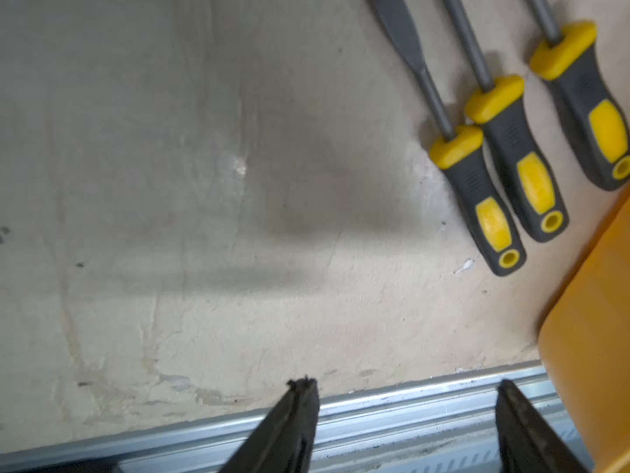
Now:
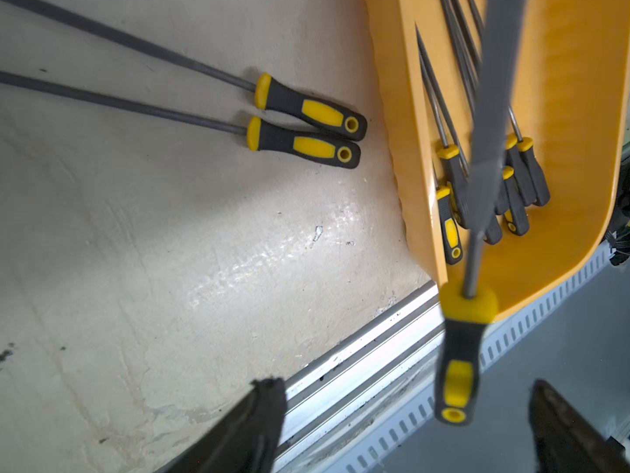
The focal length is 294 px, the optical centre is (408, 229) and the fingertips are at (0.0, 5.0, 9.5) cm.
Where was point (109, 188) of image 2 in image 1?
[256, 73]
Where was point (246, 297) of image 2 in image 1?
[339, 301]
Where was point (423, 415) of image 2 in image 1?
out of view
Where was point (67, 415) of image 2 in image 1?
[50, 342]
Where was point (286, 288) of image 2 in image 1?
[388, 310]
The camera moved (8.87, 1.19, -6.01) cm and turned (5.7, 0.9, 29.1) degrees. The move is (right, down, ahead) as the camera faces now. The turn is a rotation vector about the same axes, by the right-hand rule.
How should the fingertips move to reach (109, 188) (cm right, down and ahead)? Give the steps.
Match in image 1: (256, 73)
Lens distortion: small
Corrected for the turn = (256, 73) rotated by (-5.7, -0.9, -29.1) degrees = (207, 197)
Shift in x = 207 - 109 = 98 px
Pixels from centre = 207 - 408 = -201 px
Depth = (focal length * move right - pixels from centre * move ahead) / shift = (294 * 8.87 - (-201) * (-6.01)) / 98 = (2607.78 - 1208.01) / 98 = 1399.77 / 98 = 14.3 cm
Right of the camera: about -14.6 cm
Down from the camera: about -1.8 cm
From the fingertips = (right, down, depth) - fingertips = (-14.6, -1.8, 14.3) - (0.0, 5.0, 9.5) = (-14.6, -6.8, 4.8) cm
Between the fingers? no
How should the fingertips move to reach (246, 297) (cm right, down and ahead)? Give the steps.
Match in image 1: (339, 301)
Lens distortion: small
Corrected for the turn = (339, 301) rotated by (-5.7, -0.9, -29.1) degrees = (385, 359)
Shift in x = 385 - 246 = 139 px
Pixels from centre = 385 - 408 = -23 px
Depth = (focal length * move right - pixels from centre * move ahead) / shift = (294 * 8.87 - (-23) * (-6.01)) / 139 = (2607.78 - 138.23) / 139 = 2469.55 / 139 = 17.8 cm
Right of the camera: about -9.8 cm
Down from the camera: about 3.9 cm
From the fingertips = (right, down, depth) - fingertips = (-9.8, 3.9, 17.8) - (0.0, 5.0, 9.5) = (-9.8, -1.1, 8.3) cm
Between the fingers? no
